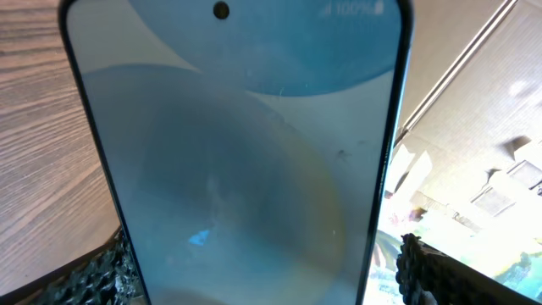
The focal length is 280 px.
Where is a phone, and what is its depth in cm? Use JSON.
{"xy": [241, 90], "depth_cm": 6.2}
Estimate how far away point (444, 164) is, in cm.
86.5
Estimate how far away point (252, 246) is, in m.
0.082
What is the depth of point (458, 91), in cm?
74.6
